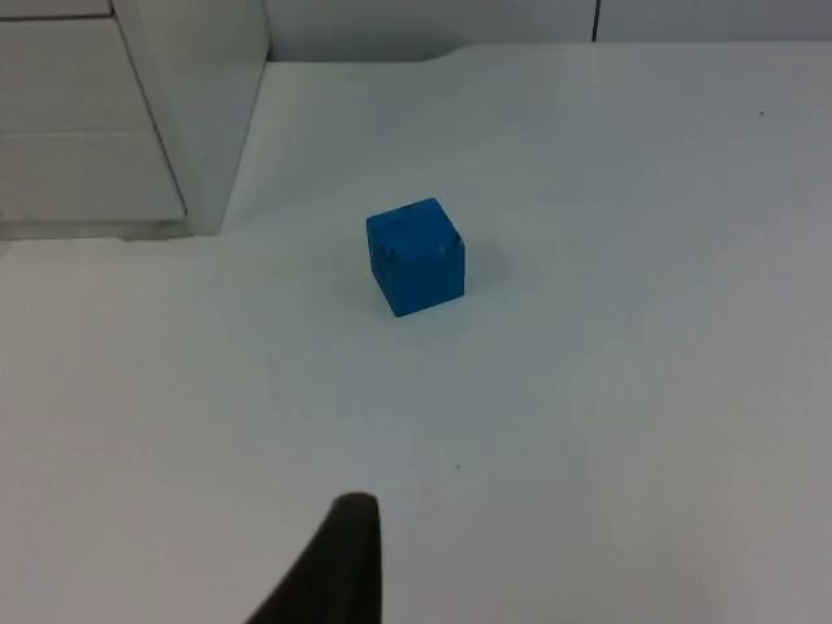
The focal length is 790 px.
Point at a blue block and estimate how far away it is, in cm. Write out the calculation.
Pixel: (416, 256)
Opposite edges: (401, 207), (434, 306)
Size in the image = sqrt((434 - 401)^2 + (306 - 207)^2) = 104 px
Physical size ≈ 6.8 cm
Depth = focal length * physical size / size in the image = 790 * 6.8 / 104 = 51.7 cm
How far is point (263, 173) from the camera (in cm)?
62.6
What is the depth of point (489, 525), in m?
0.42
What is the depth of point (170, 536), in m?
0.43
